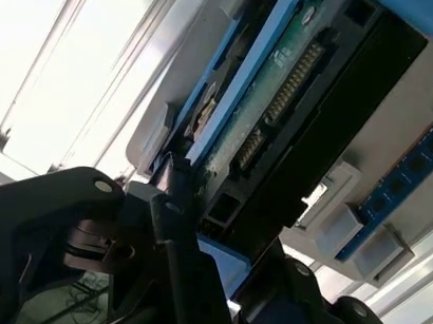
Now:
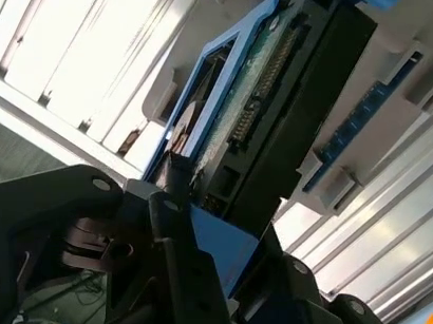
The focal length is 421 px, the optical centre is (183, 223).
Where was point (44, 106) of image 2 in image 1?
[1, 149]
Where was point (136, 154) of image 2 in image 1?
hidden
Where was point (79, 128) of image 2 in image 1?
hidden
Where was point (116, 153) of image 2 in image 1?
hidden
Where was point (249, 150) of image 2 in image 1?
moved
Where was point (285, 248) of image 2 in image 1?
hidden
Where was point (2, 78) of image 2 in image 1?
out of view
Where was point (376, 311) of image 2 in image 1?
out of view
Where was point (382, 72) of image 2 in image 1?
out of view
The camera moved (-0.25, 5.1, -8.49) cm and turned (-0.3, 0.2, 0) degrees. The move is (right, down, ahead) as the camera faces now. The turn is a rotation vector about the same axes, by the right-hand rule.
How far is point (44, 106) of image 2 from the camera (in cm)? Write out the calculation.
Same point in image 1: (1, 149)
Lens distortion: small
With the camera's turn undone = (1, 149) rotated by (0.3, -0.2, 0) degrees = (-1, 147)
Shift in x = -1 - 44 = -45 px
Pixels from centre = -1 - 183 = -184 px
Depth = (focal length × move right - pixels from centre × move ahead) / shift = (421 × (-0.25) - (-184) × (-8.49)) / (-45) = (-105.25 - 1562.16) / (-45) = -1667.41 / (-45) = 37.1 cm
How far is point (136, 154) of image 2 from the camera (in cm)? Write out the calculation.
Same point in image 1: hidden, so can't triangulate
Depth by eye ≈ 38.7 cm
